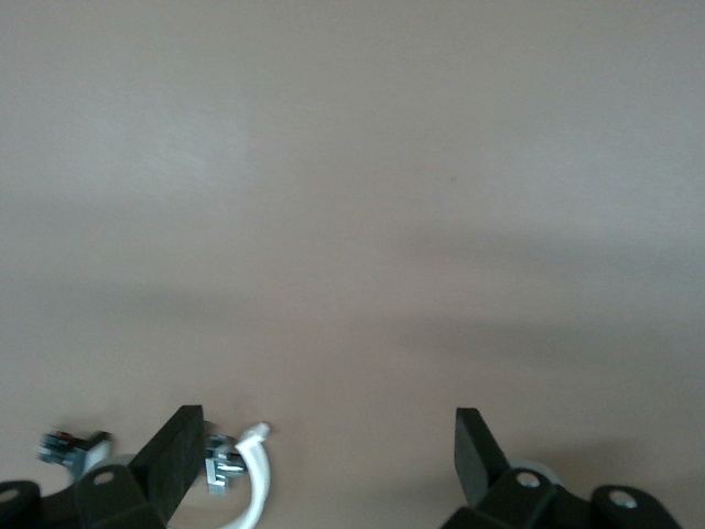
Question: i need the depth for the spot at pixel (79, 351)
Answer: roughly 42.7 cm

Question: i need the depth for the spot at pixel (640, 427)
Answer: roughly 43.1 cm

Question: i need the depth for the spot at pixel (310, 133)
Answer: roughly 38.8 cm

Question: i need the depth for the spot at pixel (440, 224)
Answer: roughly 40.0 cm

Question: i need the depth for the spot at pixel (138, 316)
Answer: roughly 42.0 cm

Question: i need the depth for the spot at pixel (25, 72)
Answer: roughly 38.2 cm

